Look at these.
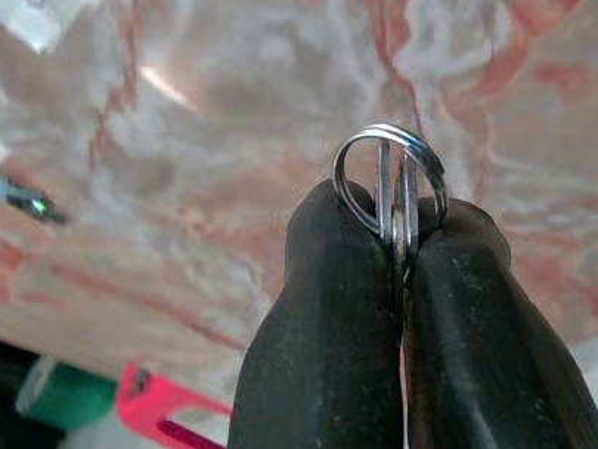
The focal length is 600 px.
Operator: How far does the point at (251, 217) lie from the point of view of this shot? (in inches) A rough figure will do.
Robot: 23 inches
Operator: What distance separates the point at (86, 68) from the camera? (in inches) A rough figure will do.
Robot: 18 inches
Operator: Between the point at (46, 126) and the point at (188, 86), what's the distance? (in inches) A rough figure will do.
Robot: 5 inches
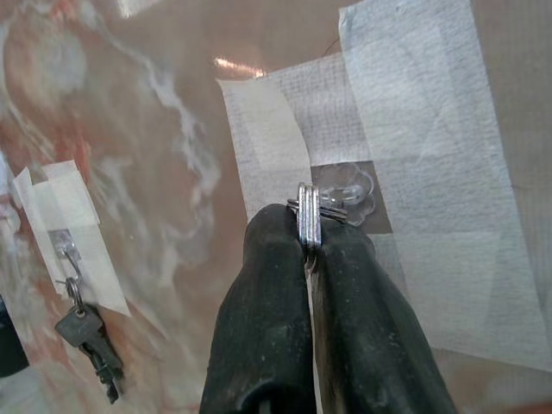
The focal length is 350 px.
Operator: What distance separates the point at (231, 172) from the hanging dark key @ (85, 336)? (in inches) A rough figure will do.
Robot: 7 inches
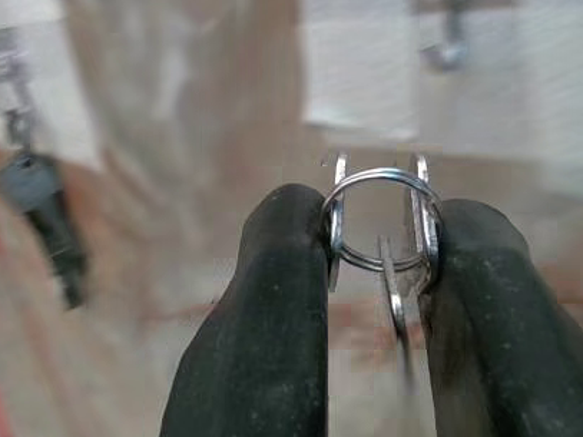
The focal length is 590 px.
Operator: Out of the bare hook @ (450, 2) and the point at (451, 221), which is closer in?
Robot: The point at (451, 221)
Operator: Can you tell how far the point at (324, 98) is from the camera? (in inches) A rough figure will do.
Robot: 6 inches
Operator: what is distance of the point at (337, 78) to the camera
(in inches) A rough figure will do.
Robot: 6 inches
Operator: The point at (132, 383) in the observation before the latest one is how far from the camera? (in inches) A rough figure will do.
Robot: 10 inches
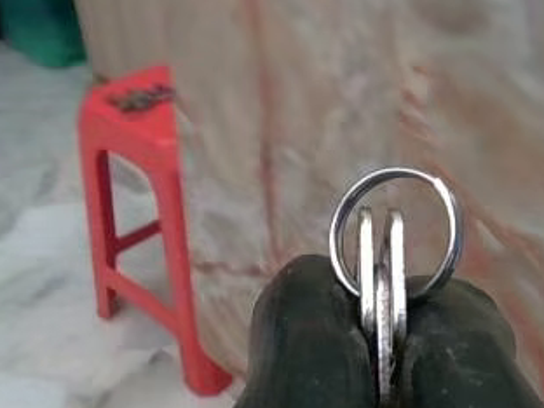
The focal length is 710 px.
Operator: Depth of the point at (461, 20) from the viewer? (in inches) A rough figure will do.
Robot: 18 inches
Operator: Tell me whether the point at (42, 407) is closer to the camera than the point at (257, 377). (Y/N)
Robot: N
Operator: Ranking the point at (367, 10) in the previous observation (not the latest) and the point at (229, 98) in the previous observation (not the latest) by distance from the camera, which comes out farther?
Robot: The point at (229, 98) in the previous observation (not the latest)
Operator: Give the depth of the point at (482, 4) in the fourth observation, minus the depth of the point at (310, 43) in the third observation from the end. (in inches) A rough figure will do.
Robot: 13 inches
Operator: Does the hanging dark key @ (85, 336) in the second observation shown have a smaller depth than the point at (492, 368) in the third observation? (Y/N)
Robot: N
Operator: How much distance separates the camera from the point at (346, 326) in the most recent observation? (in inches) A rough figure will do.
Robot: 3 inches
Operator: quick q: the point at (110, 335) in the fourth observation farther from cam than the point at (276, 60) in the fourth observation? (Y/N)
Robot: Y
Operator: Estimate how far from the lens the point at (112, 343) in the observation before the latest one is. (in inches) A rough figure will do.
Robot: 12 inches
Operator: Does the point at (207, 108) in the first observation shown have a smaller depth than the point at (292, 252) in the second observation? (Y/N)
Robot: N
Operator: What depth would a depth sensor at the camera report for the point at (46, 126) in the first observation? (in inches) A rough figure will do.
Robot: 20 inches
